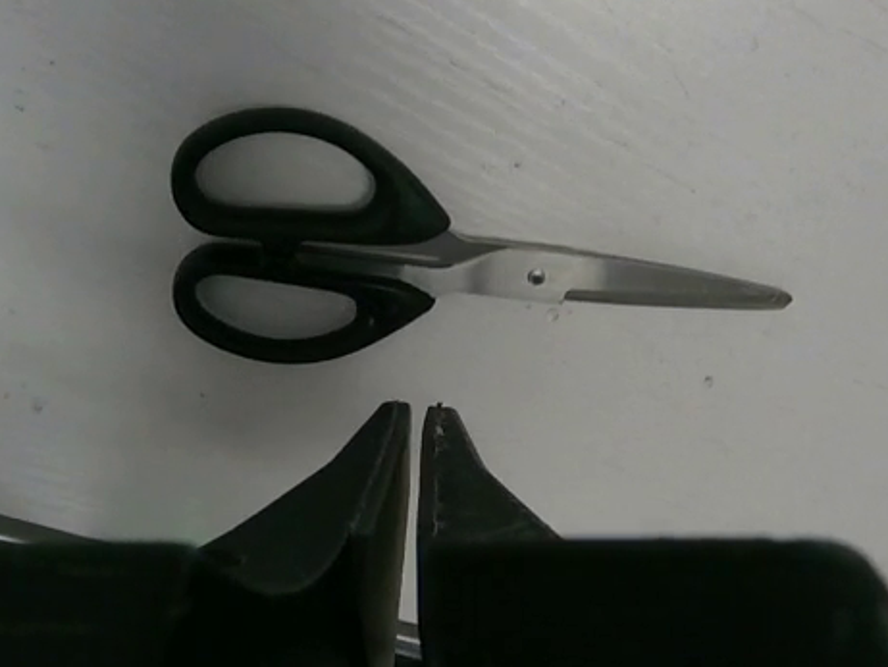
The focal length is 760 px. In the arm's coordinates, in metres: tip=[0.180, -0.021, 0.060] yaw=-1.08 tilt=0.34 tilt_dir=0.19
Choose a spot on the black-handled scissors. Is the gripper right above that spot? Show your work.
Black-handled scissors: at (388, 253)
Where the gripper would land: (404, 306)
Gap right in the picture ≈ -0.004 m
Gap up in the picture ≈ 0.014 m
Picture right, in the arm's axes = (cos(yaw), sin(yaw)) = (cos(-1.08), sin(-1.08)) = (0.471, -0.882)
Picture up, in the arm's axes = (-sin(yaw), cos(yaw)) = (0.882, 0.471)
Move = gap right × picture right + gap up × picture up = -0.004 × (0.471, -0.882) + 0.014 × (0.882, 0.471) = (0.010, 0.010) m
New position = tip + move = (0.180, -0.021) + (0.010, 0.010) = (0.190, -0.011) m
Length of the move = √(0.010² + 0.010²) = 0.014 m
Lined up (within 0.02 m)? 0.014 < 0.02, so yes
